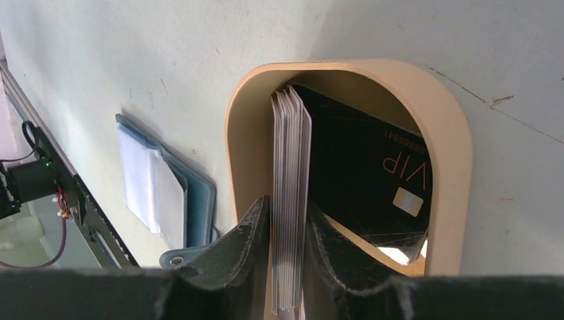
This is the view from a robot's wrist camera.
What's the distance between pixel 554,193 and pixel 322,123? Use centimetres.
about 9.0 centimeters
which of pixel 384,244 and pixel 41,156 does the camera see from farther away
pixel 41,156
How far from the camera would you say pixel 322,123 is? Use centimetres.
about 15.4 centimeters
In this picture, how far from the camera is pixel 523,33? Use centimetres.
about 11.0 centimeters
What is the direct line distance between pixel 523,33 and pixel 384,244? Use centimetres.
about 9.2 centimeters
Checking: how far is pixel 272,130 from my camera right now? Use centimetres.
about 17.9 centimeters
